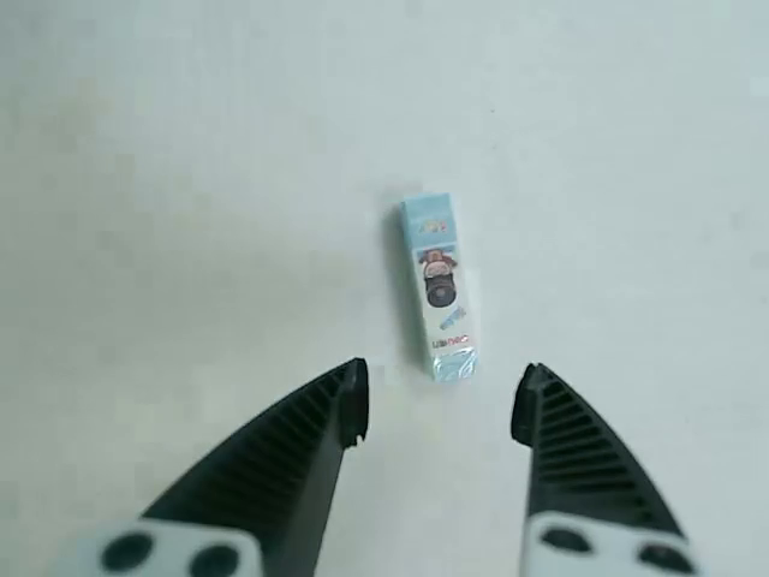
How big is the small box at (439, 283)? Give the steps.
True size ≈ 6.7 cm
Endpoints: (423, 196), (458, 378)
Apparent size = sqrt((458 - 423)^2 + (378 - 196)^2) = 185 px
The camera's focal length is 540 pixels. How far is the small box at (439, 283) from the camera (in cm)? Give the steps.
Distance from the camera = focal length * true size / apparent size = 540 * 6.7 / 185 = 19.6 cm
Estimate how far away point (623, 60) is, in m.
0.193
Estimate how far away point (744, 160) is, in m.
0.198
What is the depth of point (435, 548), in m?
0.217
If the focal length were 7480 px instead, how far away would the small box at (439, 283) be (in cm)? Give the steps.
Distance from the camera = focal length * true size / apparent size = 7480 * 6.7 / 185 = 270.9 cm
